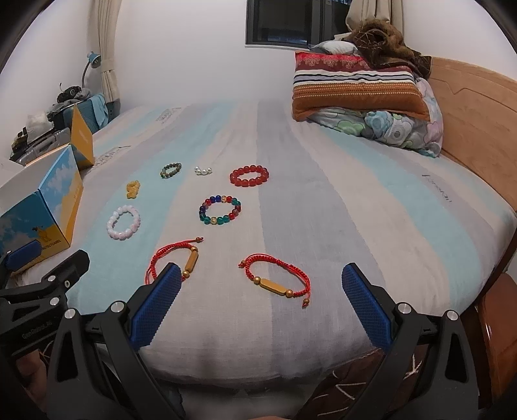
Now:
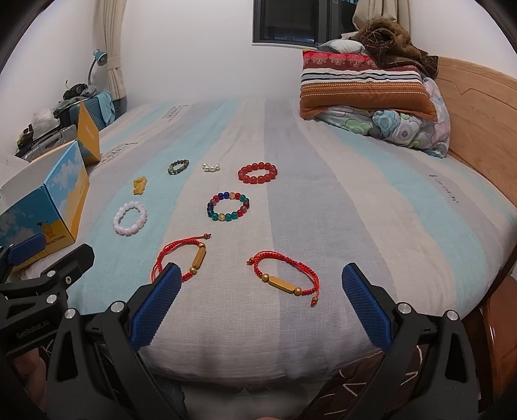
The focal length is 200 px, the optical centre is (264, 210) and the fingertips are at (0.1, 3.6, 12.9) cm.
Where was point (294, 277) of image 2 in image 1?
[285, 279]
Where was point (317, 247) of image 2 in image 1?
[308, 251]
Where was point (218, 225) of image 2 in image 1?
[210, 229]
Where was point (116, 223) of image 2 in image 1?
[110, 227]
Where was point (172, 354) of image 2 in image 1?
[168, 357]
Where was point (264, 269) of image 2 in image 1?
[255, 271]
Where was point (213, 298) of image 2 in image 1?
[206, 301]
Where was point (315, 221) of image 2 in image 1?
[307, 224]
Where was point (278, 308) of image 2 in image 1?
[270, 310]
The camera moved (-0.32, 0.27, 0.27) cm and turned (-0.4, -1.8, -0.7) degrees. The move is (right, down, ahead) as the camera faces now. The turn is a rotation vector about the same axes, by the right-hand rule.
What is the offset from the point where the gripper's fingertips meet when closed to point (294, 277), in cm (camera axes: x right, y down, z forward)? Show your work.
In image 1: (285, 279)
Lens distortion: small
With the camera's turn undone = (285, 279) rotated by (0.4, 1.8, 0.7) degrees = (290, 278)
Parallax in x = 290 − 294 = -4 px, too small to triangulate
Depth by eye ≈ 21.1 cm
Right of the camera ≈ 3.3 cm
Down from the camera ≈ 7.4 cm
From the fingertips = (right, down, depth) − fingertips = (3.3, 7.4, 21.1) − (0.1, 3.6, 12.9) = (3.2, 3.8, 8.2) cm
Between the fingers? no
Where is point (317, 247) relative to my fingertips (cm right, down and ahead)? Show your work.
In image 1: (308, 251)
Lens distortion: small
With the camera's turn undone = (308, 251) rotated by (0.4, 1.8, 0.7) degrees = (314, 250)
Parallax in x = 314 − 317 = -3 px, too small to triangulate
Depth by eye ≈ 24.6 cm
Right of the camera ≈ 6.8 cm
Down from the camera ≈ 4.8 cm
From the fingertips = (right, down, depth) − fingertips = (6.8, 4.8, 24.6) − (0.1, 3.6, 12.9) = (6.7, 1.2, 11.7) cm
Between the fingers? no
